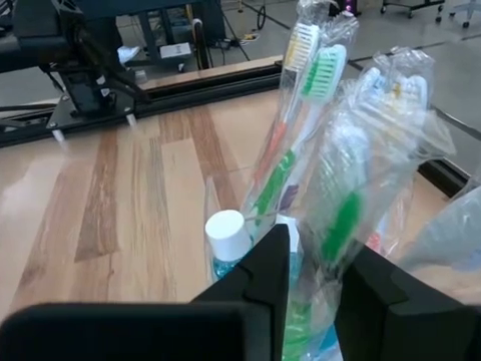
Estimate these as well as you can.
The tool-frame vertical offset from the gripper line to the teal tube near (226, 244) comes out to 3.9 centimetres down.
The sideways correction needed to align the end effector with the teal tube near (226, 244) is 3.7 centimetres left.
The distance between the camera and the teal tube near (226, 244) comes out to 17.8 centimetres.
